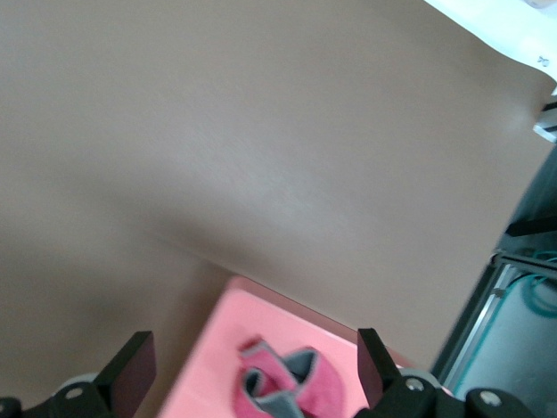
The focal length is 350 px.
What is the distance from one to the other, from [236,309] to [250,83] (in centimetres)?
24.5

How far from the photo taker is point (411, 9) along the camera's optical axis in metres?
0.41

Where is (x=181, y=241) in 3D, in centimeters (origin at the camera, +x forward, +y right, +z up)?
(38.5, -10.8, -3.7)

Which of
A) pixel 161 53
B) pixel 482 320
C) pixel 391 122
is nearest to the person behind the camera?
pixel 161 53

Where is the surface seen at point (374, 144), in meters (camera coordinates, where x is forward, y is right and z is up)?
(0.408, 0.114, 0.076)

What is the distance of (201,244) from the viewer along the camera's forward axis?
0.39 meters

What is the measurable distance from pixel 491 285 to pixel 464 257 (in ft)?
3.05

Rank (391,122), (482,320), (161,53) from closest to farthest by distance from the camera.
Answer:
(161,53)
(391,122)
(482,320)

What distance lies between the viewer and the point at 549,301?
3.813 ft

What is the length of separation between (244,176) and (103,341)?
0.790ft

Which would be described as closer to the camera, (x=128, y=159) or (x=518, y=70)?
(x=128, y=159)

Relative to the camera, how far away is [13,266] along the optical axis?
14.34 inches

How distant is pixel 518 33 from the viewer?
42.4cm

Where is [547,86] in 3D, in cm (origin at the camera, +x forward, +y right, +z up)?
(43.2, 34.1, 15.5)

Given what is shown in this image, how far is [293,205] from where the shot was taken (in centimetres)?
39.9

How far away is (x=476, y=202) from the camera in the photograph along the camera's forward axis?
42.7 centimetres

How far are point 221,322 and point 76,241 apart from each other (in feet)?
0.63

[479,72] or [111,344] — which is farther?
[479,72]

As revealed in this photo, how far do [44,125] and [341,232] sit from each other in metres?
0.35

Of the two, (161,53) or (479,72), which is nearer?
(161,53)

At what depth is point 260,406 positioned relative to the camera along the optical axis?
1.024ft

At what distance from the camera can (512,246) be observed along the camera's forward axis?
1274mm

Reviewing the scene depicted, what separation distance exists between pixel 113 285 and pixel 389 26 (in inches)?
17.09
